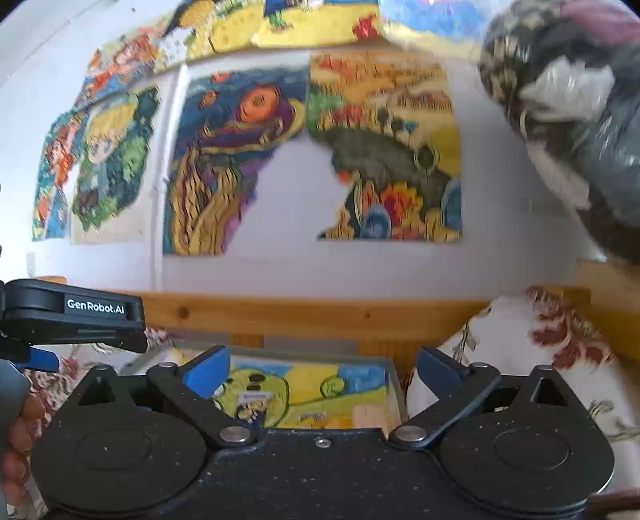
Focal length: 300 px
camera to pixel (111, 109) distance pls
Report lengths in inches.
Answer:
About 19.7 in
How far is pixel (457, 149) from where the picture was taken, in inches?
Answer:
About 17.6 in
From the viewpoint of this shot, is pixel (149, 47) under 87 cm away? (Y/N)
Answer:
Y
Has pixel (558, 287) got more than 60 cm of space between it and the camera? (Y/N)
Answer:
N
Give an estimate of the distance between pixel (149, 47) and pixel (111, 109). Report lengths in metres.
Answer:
About 0.182 m
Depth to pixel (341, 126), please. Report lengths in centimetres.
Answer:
About 46.3 cm
